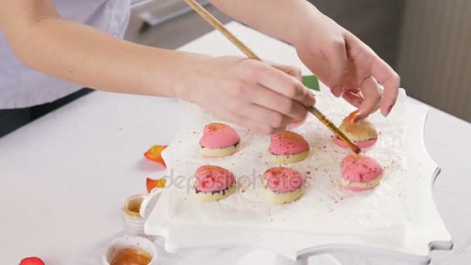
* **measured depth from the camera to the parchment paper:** 1135 mm.
